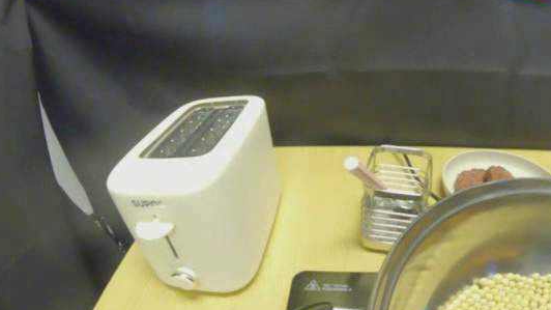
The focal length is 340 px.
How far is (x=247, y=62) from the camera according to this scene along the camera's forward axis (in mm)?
574

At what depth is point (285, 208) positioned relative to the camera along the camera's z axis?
19.88 inches

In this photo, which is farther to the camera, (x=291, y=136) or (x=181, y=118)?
(x=291, y=136)

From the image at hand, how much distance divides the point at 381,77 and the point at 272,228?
1.129ft

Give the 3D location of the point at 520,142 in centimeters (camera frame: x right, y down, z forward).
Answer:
(49.0, -4.2, 53.6)

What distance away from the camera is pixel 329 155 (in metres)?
0.62

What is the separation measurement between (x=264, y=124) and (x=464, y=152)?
0.35 meters

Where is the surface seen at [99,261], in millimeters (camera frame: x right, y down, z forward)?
(-504, 316, 785)

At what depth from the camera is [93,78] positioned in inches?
24.39

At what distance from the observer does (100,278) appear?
770mm

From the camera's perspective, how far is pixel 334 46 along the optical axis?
53.2 centimetres

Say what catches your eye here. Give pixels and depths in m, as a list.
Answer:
- induction cooktop (336, 286): 0.293 m

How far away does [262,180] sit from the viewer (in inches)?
16.82

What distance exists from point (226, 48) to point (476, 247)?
1.723ft

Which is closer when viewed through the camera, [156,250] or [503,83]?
[156,250]

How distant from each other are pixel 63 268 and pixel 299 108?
70.1 centimetres

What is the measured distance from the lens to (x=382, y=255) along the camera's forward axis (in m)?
0.39

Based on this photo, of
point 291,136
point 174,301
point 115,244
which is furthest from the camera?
point 115,244
